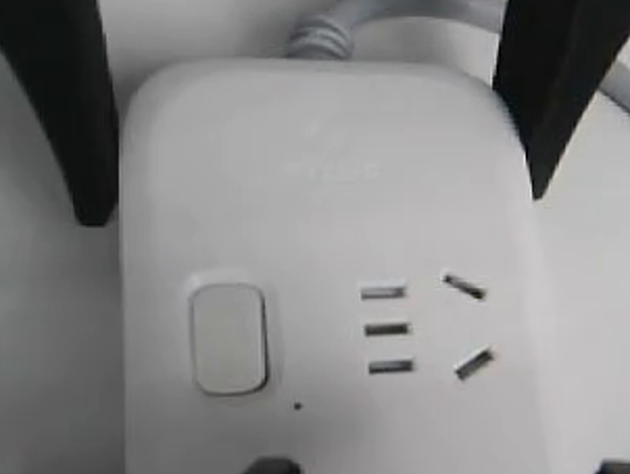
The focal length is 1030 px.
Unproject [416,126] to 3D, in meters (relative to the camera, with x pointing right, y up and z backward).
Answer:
(0.018, 0.019, -0.180)

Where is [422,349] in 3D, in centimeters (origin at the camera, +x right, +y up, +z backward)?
(1.7, -1.8, -16.5)

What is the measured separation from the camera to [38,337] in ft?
0.611

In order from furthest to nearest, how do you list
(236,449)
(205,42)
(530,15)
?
(205,42) > (530,15) > (236,449)

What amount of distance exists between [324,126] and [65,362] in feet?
0.200

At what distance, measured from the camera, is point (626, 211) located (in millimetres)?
213

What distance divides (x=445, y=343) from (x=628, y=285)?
60 mm

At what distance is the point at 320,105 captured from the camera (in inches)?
7.05

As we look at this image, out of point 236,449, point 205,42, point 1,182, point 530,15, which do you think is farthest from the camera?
point 205,42

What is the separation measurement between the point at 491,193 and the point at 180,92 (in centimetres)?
5.5

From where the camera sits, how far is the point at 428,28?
227mm

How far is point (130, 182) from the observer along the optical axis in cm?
17.1

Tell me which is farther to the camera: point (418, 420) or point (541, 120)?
point (541, 120)

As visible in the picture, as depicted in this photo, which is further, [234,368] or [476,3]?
[476,3]

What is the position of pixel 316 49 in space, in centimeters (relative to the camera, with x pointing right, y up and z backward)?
(0.0, 3.5, -19.9)

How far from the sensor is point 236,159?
17.3 centimetres

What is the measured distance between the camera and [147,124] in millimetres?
175

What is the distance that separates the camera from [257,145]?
0.175 m

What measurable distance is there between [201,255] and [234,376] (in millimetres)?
20

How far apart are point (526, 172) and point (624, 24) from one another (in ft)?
0.103

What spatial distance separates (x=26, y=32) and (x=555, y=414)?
100 millimetres

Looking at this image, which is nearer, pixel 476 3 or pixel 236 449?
pixel 236 449

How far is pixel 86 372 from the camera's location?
0.604 ft
